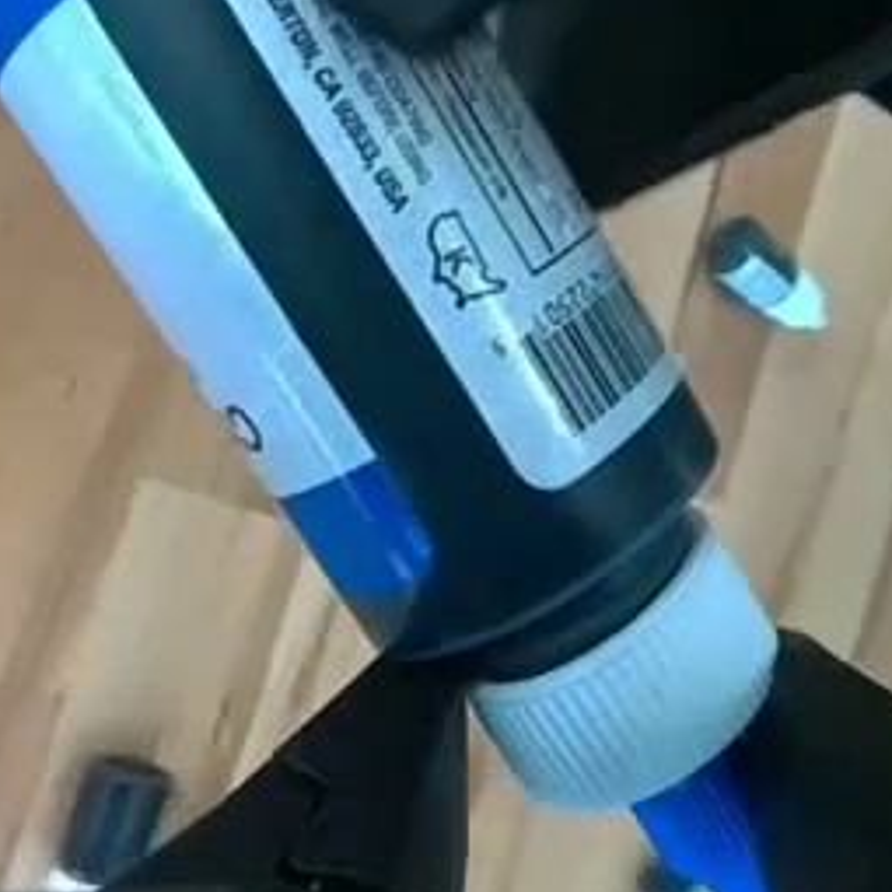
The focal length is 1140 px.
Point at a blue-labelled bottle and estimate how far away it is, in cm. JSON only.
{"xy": [320, 183], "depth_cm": 7.5}
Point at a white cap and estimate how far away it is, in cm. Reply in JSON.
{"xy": [606, 729], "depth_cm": 8.8}
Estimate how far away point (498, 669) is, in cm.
8.8
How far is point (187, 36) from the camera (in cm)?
7.2
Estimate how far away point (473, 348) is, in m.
0.079
